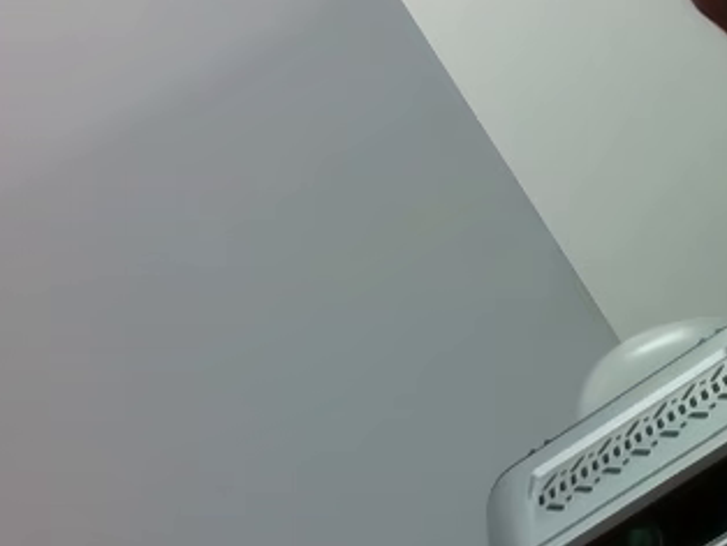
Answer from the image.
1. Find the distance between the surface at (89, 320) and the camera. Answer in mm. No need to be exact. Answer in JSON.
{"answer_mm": 857}
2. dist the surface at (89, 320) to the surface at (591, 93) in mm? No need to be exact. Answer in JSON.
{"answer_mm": 1618}
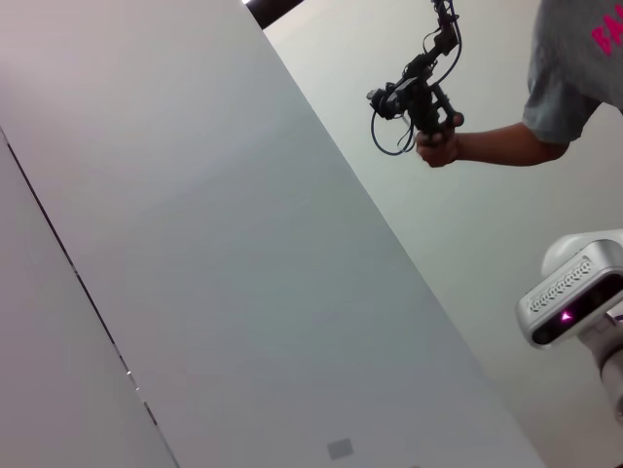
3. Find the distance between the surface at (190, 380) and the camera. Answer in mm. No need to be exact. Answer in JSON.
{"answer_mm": 845}
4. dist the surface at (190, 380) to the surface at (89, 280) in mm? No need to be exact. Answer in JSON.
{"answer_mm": 217}
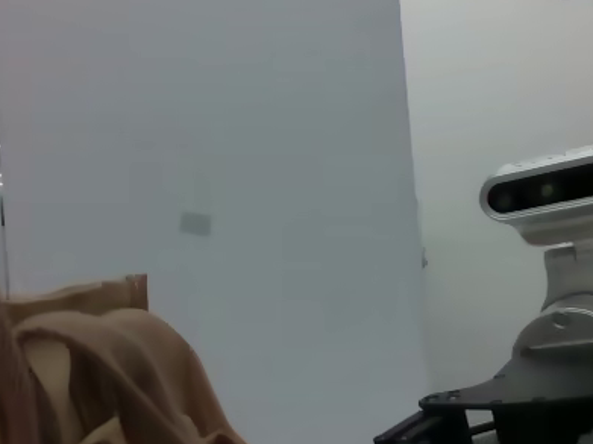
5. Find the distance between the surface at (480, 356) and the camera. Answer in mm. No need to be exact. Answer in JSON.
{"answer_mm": 2340}
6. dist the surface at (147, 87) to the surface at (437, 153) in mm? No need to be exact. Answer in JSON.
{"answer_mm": 1532}
